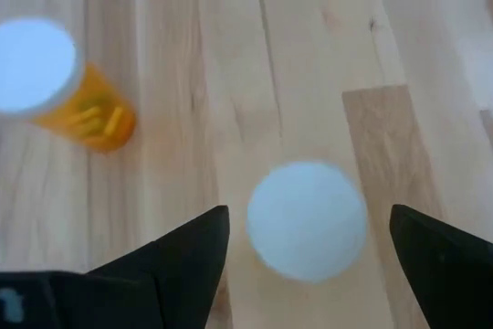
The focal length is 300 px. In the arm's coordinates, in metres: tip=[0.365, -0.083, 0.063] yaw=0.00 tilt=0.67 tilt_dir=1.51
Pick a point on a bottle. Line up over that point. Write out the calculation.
Bottle: at (51, 90)
Spot straight below the gripper: (313, 219)
Offset right in the picture ≈ -0.107 m
Offset up in the picture ≈ 0.052 m
Picture right, in the arm's axes = (cos(yaw), sin(yaw)) = (cos(0.00), sin(0.00)) = (1.000, 0.000)
Picture up, in the arm's axes = (-sin(yaw), cos(yaw)) = (0.000, 1.000)
Move = offset right * picture right + offset up * picture up = -0.107 * (1.000, 0.000) + 0.052 * (0.000, 1.000) = (-0.107, 0.052) m
Goal = tip + move = (0.365, -0.083) + (-0.107, 0.052) = (0.258, -0.031) m
Length of the move = sqrt((-0.107)^2 + 0.052^2) = 0.119 m
Lined up already (within 0.02 m)? 0.119 >= 0.02, so no
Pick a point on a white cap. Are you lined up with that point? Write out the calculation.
White cap: at (37, 58)
Spot straight below the gripper: (313, 219)
Offset right in the picture ≈ -0.115 m
Offset up in the picture ≈ 0.067 m
Picture right, in the arm's axes = (cos(yaw), sin(yaw)) = (cos(0.00), sin(0.00)) = (1.000, 0.000)
Picture up, in the arm's axes = (-sin(yaw), cos(yaw)) = (0.000, 1.000)
Move = offset right * picture right + offset up * picture up = -0.115 * (1.000, 0.000) + 0.067 * (0.000, 1.000) = (-0.115, 0.067) m
Goal = tip + move = (0.365, -0.083) + (-0.115, 0.067) = (0.250, -0.016) m
Length of the move = sqrt((-0.115)^2 + 0.067^2) = 0.133 m
Lined up (within 0.02 m)? 0.133 >= 0.02, so no
